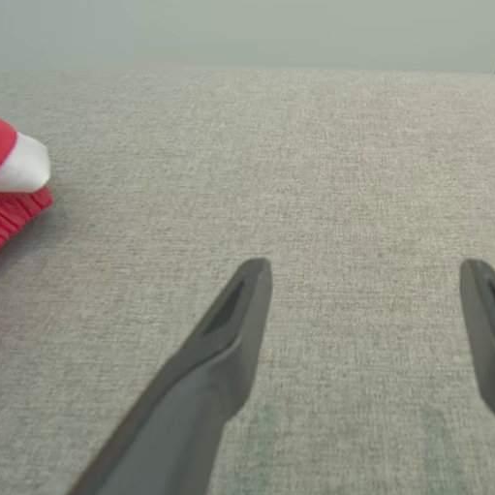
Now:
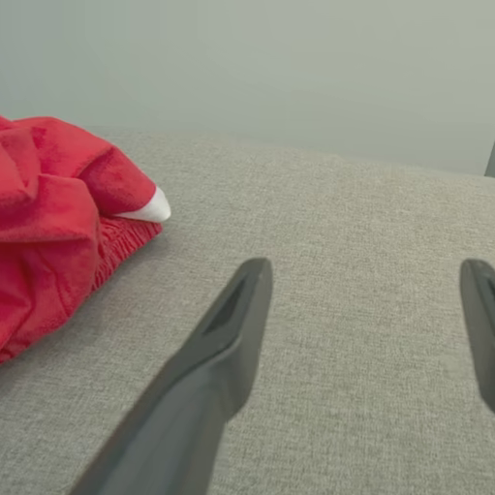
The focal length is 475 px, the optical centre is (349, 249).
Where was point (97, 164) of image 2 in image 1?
out of view
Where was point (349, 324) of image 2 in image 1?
[345, 315]
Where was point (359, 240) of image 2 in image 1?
[350, 179]
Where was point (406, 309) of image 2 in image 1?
[431, 278]
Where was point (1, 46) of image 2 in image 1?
out of view
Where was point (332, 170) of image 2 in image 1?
[305, 86]
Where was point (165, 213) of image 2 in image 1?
[38, 177]
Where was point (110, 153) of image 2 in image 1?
out of view
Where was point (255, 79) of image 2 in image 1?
out of view
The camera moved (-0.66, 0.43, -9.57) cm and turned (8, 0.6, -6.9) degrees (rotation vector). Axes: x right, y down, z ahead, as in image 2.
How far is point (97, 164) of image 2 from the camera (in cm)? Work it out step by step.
In image 1: out of view, so can't triangulate
Estimated depth ≈ 22.9 cm
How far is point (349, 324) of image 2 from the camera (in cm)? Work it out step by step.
In image 1: (345, 315)
Lens distortion: small
With the camera's turn undone = (345, 315) rotated by (-8, -0.6, 6.9) degrees = (328, 383)
Disparity in y = 383 − 324 = 59 px
Pixels from centre = 383 − 249 = 134 px
Depth = (focal length × move down − pixels from centre × move ahead) ÷ disparity = (475 × 0.43 − 134 × (-9.57)) ÷ 59 = (204.25 − (-1282.38)) ÷ 59 = 1486.63 ÷ 59 = 25.2 cm
